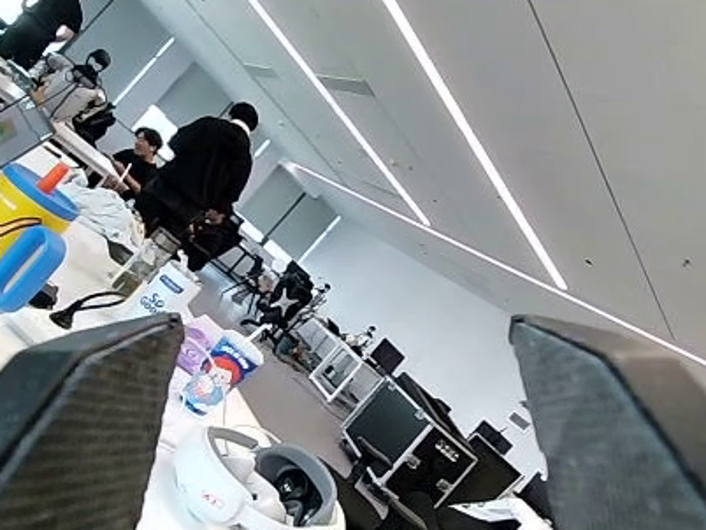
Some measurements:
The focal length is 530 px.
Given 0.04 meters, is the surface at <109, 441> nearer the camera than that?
nope
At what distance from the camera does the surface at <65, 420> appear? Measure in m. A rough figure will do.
Estimated at 0.06 meters.
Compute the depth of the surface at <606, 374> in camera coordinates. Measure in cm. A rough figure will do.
Maybe 7 centimeters.
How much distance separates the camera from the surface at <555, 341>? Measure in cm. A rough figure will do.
Its depth is about 8 centimeters.
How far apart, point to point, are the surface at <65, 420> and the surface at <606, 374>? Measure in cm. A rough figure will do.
I get 7 centimeters.
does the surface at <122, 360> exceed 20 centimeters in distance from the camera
nope
